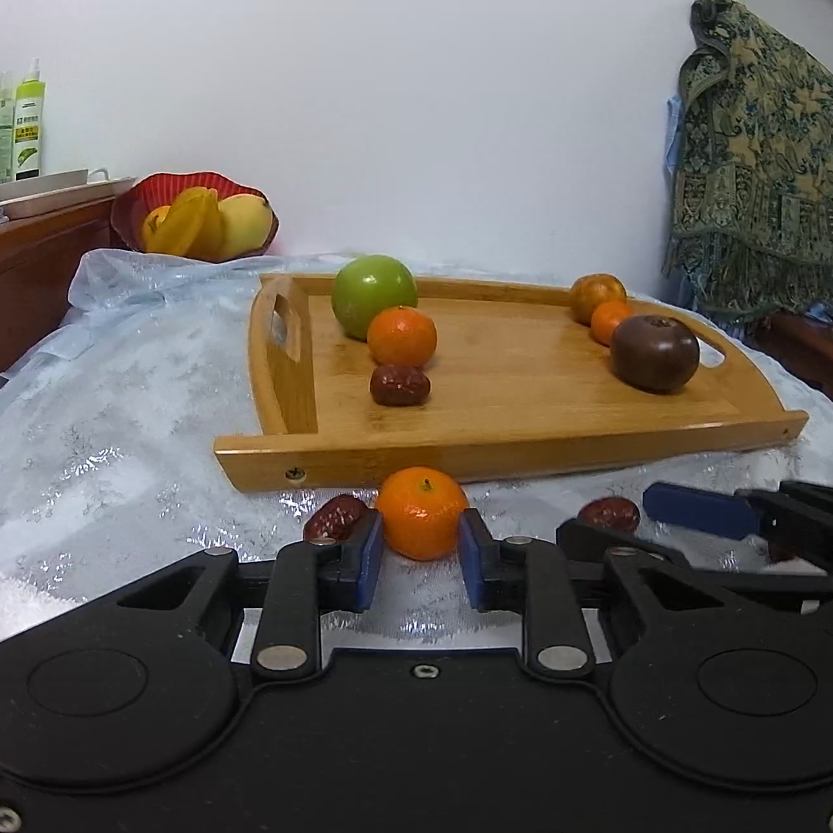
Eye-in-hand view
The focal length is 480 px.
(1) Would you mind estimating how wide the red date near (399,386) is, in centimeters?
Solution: The red date near (399,386): about 2.1 cm.
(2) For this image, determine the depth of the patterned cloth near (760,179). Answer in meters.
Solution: Maybe 0.647 m.
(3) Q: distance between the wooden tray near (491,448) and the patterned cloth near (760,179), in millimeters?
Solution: Roughly 856 mm.
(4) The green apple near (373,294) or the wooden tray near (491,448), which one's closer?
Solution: The wooden tray sits closer.
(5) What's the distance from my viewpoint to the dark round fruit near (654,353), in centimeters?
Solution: Somewhere near 28.6 cm.
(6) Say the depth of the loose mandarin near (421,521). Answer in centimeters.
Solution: Looks like 15.2 cm.
